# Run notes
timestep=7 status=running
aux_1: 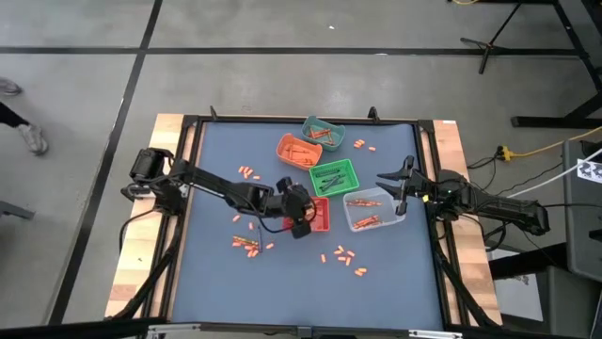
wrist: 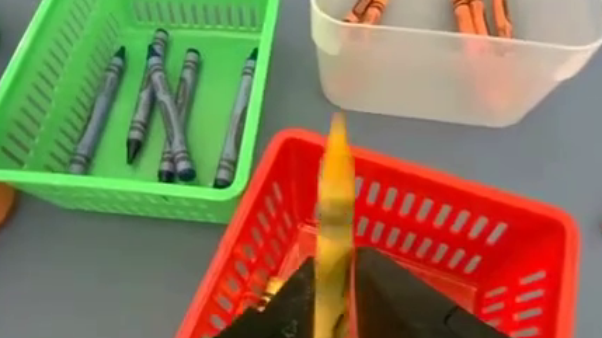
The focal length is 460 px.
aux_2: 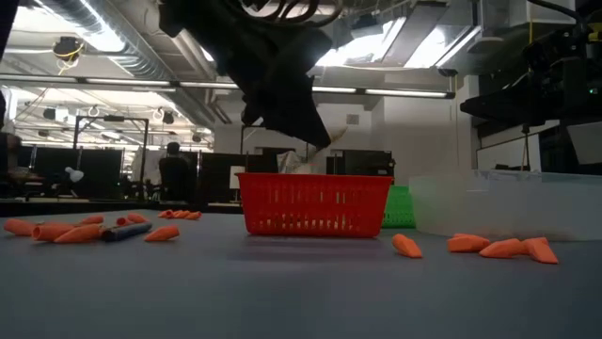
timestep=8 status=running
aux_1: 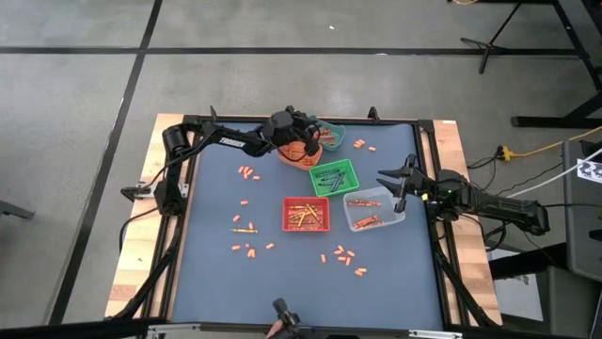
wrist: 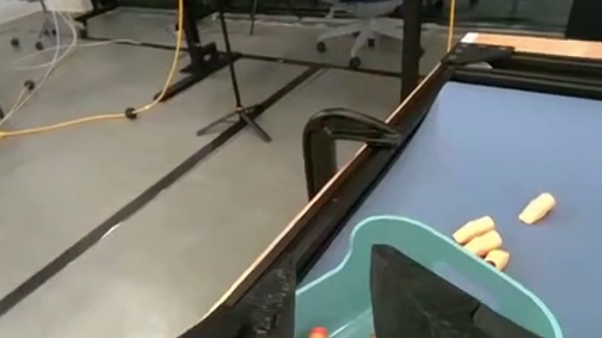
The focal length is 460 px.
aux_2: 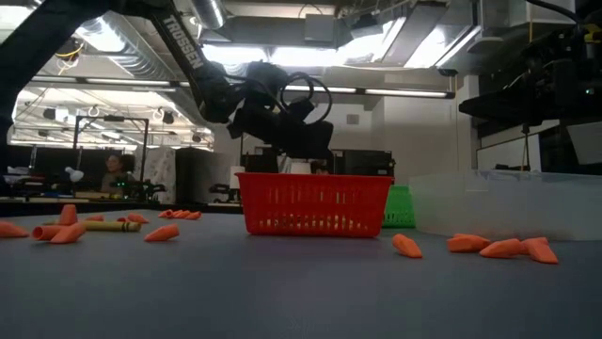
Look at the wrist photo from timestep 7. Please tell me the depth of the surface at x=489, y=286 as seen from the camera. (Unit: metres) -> 0.190
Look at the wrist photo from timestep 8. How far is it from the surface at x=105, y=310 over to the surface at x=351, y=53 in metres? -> 2.088
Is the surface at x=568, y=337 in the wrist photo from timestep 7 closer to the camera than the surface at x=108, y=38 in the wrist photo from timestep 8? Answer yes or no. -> Yes
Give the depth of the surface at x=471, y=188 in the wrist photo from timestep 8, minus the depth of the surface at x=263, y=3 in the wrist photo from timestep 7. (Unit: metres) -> 0.072
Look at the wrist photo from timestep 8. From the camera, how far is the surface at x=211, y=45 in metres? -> 2.969
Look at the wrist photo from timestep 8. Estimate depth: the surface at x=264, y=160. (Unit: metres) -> 1.965
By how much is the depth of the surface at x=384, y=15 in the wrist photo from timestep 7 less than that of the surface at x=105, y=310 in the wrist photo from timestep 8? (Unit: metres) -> 1.056
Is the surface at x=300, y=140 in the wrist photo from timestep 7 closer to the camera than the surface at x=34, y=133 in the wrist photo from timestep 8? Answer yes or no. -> Yes
